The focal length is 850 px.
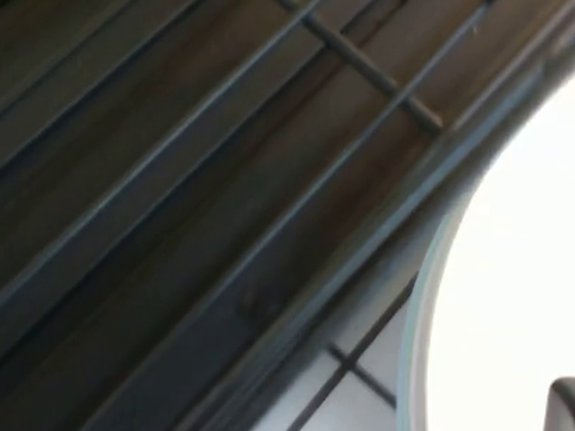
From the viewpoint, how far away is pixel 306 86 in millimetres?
208

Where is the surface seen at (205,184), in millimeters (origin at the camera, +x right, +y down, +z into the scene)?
(-19, -7, 196)

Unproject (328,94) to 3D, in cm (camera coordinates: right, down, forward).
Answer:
(1.0, -2.9, 20.8)

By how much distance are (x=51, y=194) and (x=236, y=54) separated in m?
0.06

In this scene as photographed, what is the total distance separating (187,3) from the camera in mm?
209

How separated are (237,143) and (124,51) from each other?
0.114 ft

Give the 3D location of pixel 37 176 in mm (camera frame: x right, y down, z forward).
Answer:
(-55, -9, 189)

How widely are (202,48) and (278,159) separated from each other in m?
0.03

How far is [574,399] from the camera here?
10.5 cm

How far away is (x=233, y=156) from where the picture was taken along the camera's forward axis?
19.9cm

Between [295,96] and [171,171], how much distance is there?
0.04 metres

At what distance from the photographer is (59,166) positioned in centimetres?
19.1

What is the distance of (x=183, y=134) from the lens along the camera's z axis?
19.9 centimetres

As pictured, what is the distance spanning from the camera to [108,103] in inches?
7.78

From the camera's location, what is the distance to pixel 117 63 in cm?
20.1

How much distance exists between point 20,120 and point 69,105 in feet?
0.04

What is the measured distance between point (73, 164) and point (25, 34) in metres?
0.03

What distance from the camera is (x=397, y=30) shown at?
0.21 metres
